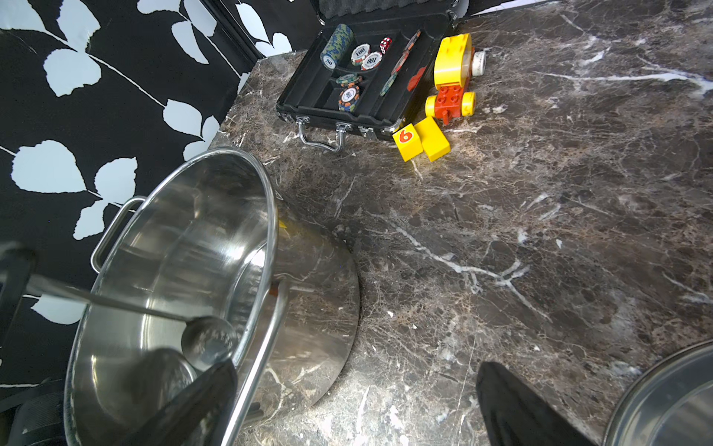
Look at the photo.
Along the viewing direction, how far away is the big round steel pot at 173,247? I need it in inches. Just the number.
12.6

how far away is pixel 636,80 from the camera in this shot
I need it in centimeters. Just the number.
26.6

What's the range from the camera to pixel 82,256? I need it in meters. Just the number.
0.536

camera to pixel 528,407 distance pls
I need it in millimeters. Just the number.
69

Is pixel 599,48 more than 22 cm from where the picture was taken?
yes

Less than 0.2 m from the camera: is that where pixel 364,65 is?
no

